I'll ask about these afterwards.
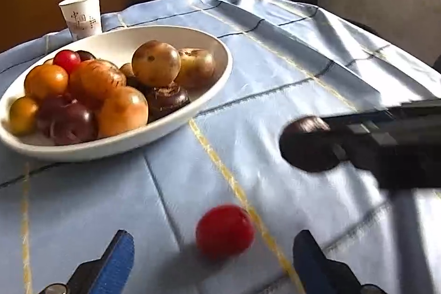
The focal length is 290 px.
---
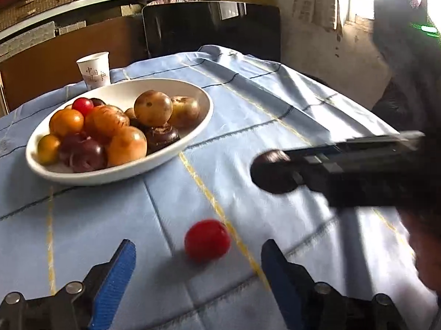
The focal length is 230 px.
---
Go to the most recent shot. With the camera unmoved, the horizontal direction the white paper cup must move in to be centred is right.
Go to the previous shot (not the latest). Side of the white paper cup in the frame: left.
